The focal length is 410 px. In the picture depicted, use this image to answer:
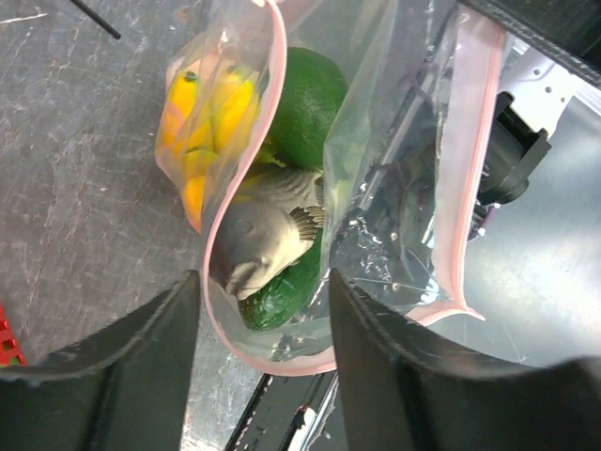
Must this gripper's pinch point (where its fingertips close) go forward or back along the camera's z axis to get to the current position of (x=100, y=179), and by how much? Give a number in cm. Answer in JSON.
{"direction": "forward", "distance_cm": 22.5}

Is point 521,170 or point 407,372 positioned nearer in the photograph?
point 407,372

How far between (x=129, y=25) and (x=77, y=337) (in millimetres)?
315

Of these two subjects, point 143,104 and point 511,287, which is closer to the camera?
point 143,104

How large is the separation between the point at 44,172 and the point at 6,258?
85 millimetres

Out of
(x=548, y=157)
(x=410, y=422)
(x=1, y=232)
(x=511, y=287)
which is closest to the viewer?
(x=410, y=422)

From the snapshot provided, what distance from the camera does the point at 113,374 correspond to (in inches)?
2.44

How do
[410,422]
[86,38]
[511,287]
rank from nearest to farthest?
[410,422]
[86,38]
[511,287]

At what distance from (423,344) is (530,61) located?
0.387 metres

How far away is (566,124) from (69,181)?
0.632 metres

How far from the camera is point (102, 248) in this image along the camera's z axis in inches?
14.33

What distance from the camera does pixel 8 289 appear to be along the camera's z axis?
33.3cm

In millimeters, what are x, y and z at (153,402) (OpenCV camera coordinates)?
(-30, 36, 80)

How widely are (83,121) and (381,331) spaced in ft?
1.270

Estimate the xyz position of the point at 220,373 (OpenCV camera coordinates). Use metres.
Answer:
(-0.077, 0.141, 0.380)

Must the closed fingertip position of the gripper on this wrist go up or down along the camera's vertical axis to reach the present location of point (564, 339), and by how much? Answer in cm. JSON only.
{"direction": "down", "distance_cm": 12.1}

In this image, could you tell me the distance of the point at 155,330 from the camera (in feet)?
0.283

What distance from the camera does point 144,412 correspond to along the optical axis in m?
0.074

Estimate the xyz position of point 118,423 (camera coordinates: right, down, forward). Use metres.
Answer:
(-0.029, 0.031, 0.062)

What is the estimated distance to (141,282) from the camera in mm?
370

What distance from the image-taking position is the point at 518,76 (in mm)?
372

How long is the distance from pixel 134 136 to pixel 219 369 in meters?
0.242

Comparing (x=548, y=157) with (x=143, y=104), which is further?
(x=548, y=157)

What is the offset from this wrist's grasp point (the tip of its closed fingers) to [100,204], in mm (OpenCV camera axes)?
(-175, -39, 221)

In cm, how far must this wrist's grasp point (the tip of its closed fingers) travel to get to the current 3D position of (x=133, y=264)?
26.5

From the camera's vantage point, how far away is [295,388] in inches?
15.79

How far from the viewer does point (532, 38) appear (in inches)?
5.49
